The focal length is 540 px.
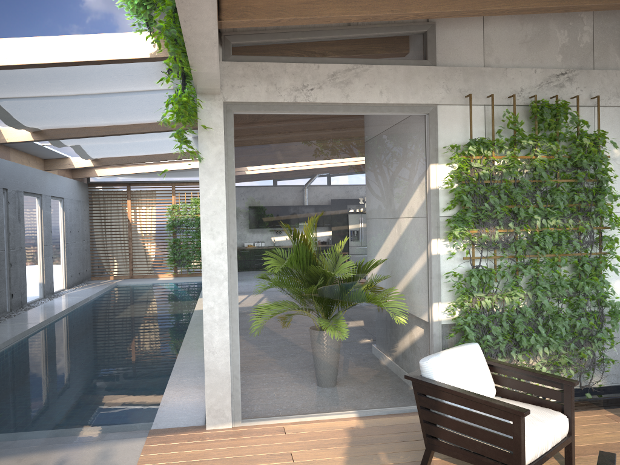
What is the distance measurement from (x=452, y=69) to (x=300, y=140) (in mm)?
1459

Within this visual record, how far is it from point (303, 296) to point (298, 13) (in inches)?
87.2

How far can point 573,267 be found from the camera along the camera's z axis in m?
4.75

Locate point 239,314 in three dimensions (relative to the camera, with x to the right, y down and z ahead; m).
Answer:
(-0.58, 0.68, 4.43)

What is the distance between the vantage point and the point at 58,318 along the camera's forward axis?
10.4 meters

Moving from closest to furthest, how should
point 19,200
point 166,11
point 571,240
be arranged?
point 166,11 → point 571,240 → point 19,200

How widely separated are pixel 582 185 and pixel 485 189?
956 mm

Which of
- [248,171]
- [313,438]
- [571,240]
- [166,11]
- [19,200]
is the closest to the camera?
[166,11]

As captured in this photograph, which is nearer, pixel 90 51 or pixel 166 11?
pixel 166 11

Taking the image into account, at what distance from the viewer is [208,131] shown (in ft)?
14.2

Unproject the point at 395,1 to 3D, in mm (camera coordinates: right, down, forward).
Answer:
(642, -1732, 4026)

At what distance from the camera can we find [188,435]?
4.24 metres

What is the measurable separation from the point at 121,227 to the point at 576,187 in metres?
15.5

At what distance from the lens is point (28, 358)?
724 centimetres

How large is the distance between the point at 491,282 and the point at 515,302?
0.26 metres

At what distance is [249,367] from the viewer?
4.45 meters

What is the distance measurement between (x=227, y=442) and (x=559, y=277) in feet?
10.2

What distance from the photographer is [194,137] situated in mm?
12176

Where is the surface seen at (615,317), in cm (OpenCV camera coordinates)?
(270, 75, 475)

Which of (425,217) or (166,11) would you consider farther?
(425,217)

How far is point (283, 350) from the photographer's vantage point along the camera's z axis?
14.7 feet

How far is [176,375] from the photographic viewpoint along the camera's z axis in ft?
19.9

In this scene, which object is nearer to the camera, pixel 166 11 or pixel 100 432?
pixel 166 11
